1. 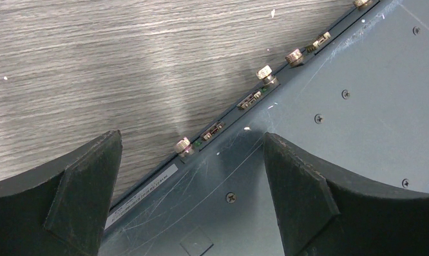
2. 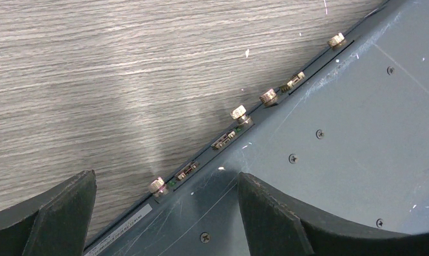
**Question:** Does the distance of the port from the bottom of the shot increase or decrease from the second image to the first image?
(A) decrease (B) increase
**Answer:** B

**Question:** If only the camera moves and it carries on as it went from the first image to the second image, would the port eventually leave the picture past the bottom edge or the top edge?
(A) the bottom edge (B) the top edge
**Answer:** A

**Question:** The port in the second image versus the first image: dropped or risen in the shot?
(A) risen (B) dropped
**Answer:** B

